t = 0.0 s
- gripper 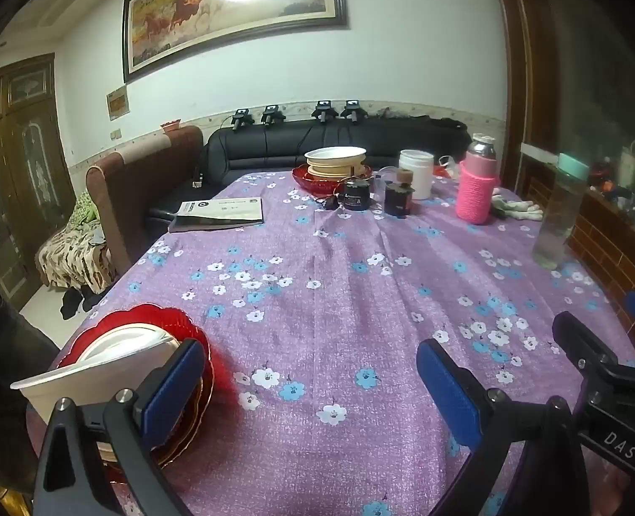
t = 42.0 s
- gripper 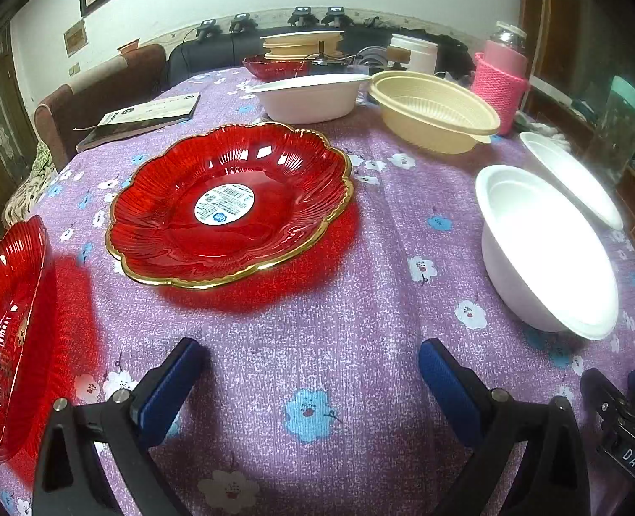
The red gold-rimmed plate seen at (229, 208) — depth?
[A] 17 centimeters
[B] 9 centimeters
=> A
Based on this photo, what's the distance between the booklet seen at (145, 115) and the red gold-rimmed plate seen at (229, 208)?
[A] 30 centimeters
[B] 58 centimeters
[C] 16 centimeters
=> A
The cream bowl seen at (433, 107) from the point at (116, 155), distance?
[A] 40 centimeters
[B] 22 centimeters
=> A
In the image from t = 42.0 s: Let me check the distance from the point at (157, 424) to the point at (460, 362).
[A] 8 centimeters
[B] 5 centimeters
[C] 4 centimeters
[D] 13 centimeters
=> D
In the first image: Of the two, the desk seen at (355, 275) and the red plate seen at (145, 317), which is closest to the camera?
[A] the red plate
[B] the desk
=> A
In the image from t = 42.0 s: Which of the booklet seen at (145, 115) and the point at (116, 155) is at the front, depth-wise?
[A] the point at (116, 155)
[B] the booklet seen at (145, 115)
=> A
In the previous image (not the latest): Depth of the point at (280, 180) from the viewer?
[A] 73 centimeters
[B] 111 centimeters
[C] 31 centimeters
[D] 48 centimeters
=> A
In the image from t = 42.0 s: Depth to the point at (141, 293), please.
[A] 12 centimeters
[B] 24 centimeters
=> A
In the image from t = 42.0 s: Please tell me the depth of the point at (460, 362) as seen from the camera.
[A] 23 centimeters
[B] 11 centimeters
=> B
